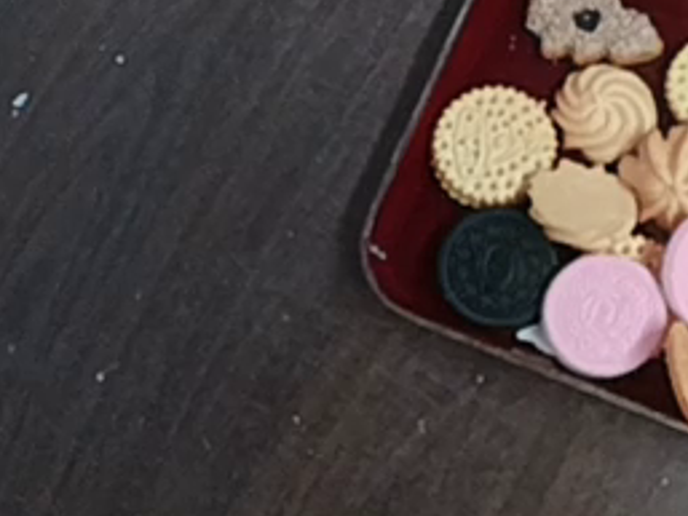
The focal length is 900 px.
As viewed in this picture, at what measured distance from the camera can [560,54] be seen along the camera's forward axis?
34.8 centimetres

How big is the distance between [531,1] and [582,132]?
0.063 metres

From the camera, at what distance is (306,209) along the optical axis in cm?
36.9

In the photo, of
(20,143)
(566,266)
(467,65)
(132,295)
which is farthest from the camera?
(20,143)

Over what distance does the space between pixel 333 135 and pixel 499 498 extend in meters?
0.162

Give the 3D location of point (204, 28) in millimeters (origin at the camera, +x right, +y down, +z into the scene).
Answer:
(-65, -104, 400)

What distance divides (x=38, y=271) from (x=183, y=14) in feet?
0.433

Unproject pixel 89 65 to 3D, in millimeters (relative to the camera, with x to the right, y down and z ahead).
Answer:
(-121, -91, 411)

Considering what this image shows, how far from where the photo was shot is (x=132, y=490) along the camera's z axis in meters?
0.362

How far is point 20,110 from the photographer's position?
41.6 cm

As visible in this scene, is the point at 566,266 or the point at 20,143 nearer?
the point at 566,266

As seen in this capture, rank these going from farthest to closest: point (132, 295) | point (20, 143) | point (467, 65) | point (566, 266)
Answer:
1. point (20, 143)
2. point (132, 295)
3. point (467, 65)
4. point (566, 266)

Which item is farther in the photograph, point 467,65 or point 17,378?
point 17,378

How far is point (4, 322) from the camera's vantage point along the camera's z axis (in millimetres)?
394

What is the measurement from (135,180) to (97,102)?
0.150 feet

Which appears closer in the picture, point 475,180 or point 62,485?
point 475,180

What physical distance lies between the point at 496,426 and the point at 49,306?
0.203 m

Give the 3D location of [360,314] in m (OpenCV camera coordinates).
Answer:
(0.006, 0.022, 0.354)

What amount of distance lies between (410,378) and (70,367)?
0.492ft

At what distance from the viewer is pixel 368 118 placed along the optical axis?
0.371m

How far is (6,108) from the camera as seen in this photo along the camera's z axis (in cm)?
41.9

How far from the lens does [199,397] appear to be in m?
0.363

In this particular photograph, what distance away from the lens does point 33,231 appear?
0.399m
